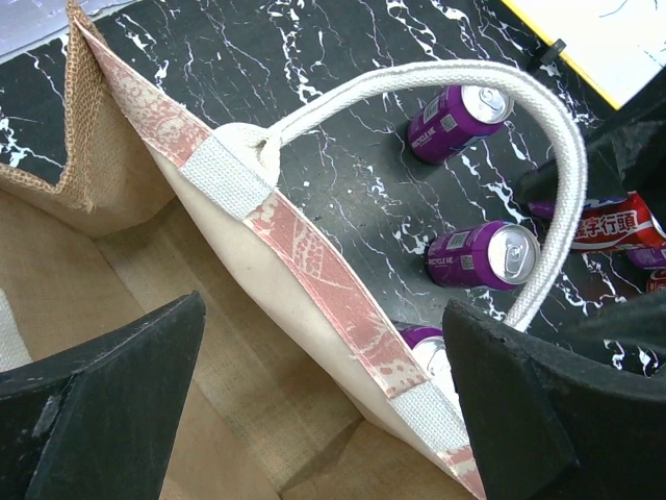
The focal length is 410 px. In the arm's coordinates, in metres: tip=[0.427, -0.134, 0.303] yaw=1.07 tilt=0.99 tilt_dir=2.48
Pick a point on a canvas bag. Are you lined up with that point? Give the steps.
Canvas bag: at (223, 171)
Spot straight below the gripper: (288, 301)
Error right in the picture ≈ -0.037 m
Error up in the picture ≈ 0.061 m
Picture right, in the arm's axes = (cos(yaw), sin(yaw)) = (cos(1.07), sin(1.07)) = (0.480, 0.877)
Picture up, in the arm's axes = (-sin(yaw), cos(yaw)) = (-0.877, 0.480)
Move = error right × picture right + error up × picture up = -0.037 × (0.480, 0.877) + 0.061 × (-0.877, 0.480) = (-0.071, -0.003) m
Target = tip + move = (0.427, -0.134) + (-0.071, -0.003) = (0.356, -0.137) m
Length of the move = √((-0.071)² + (-0.003)²) = 0.071 m
Lined up (within 0.02 m)? 0.071 ≥ 0.02, so no
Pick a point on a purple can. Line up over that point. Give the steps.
Purple can: at (495, 254)
Spot straight below the gripper: (288, 301)
Error right in the picture ≈ 0.195 m
Error up in the picture ≈ 0.039 m
Picture right, in the arm's axes = (cos(yaw), sin(yaw)) = (cos(1.07), sin(1.07)) = (0.480, 0.877)
Picture up, in the arm's axes = (-sin(yaw), cos(yaw)) = (-0.877, 0.480)
Move = error right × picture right + error up × picture up = 0.195 × (0.480, 0.877) + 0.039 × (-0.877, 0.480) = (0.059, 0.190) m
Target = tip + move = (0.427, -0.134) + (0.059, 0.190) = (0.486, 0.056) m
Length of the move = √(0.059² + 0.190²) = 0.199 m
Lined up already (within 0.02 m)? 0.199 ≥ 0.02, so no
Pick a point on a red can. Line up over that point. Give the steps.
Red can: at (622, 226)
Spot straight below the gripper: (288, 301)
Error right in the picture ≈ 0.366 m
Error up in the picture ≈ 0.074 m
Picture right, in the arm's axes = (cos(yaw), sin(yaw)) = (cos(1.07), sin(1.07)) = (0.480, 0.877)
Picture up, in the arm's axes = (-sin(yaw), cos(yaw)) = (-0.877, 0.480)
Move = error right × picture right + error up × picture up = 0.366 × (0.480, 0.877) + 0.074 × (-0.877, 0.480) = (0.111, 0.357) m
Target = tip + move = (0.427, -0.134) + (0.111, 0.357) = (0.538, 0.223) m
Length of the move = √(0.111² + 0.357²) = 0.374 m
Lined up already (within 0.02 m)? 0.374 ≥ 0.02, so no
